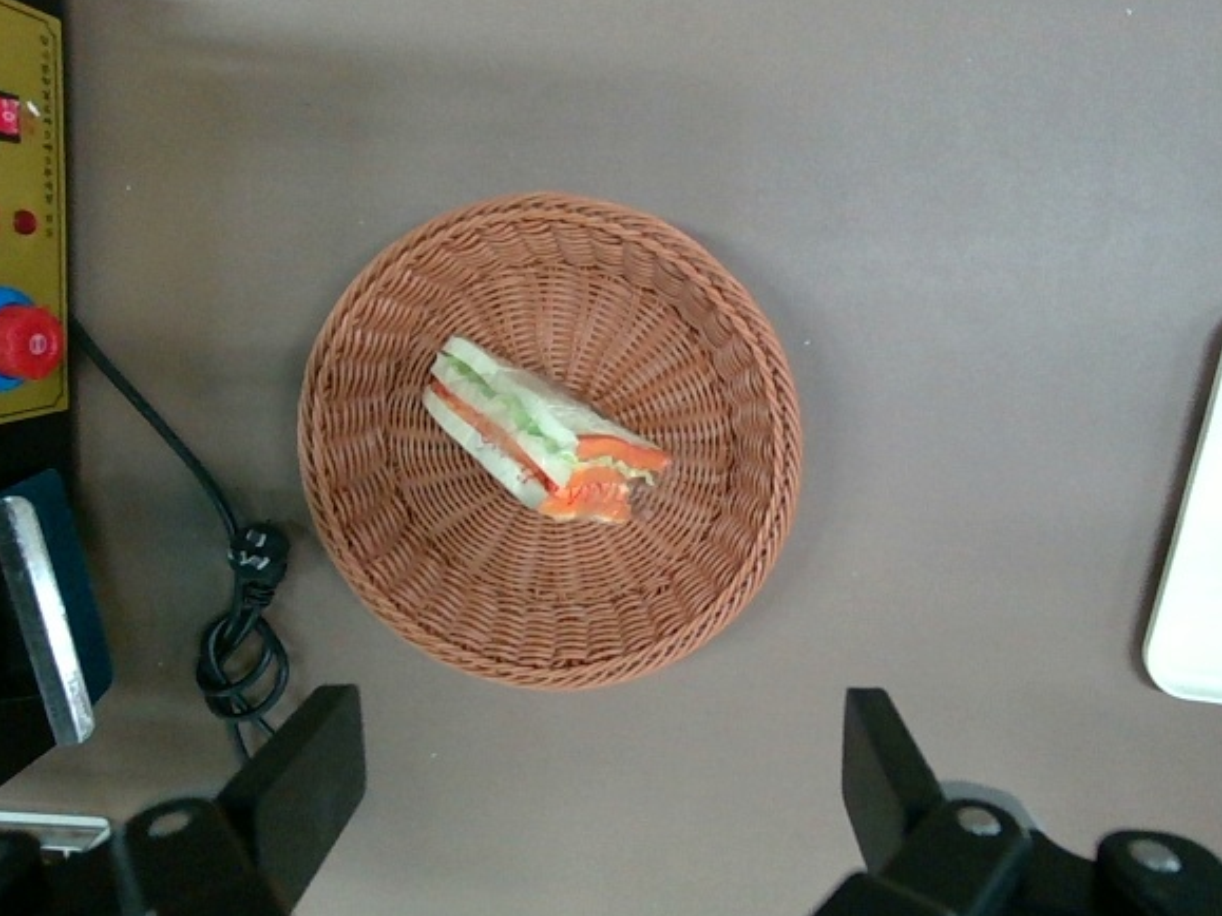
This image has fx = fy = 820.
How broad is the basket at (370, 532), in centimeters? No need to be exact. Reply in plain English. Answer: The basket at (370, 532) has a width of 29 cm.
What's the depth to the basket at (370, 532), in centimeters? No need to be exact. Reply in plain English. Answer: Along the camera's viewing axis, the basket at (370, 532) is 50 cm out.
